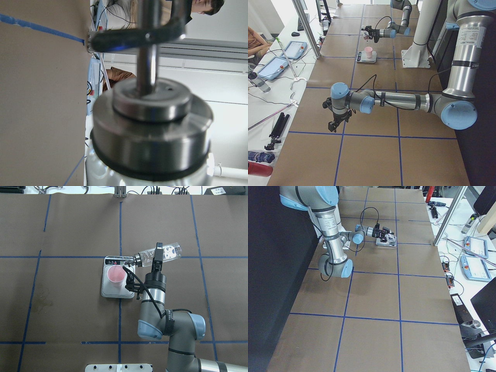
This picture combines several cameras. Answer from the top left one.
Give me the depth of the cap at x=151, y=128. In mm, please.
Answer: 147mm
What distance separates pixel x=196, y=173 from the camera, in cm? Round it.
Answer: 20cm
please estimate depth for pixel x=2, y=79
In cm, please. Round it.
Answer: 25cm
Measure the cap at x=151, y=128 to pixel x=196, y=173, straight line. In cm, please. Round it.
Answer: 10cm
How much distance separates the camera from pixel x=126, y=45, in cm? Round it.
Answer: 13cm
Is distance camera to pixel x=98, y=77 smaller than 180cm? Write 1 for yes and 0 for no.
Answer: 1
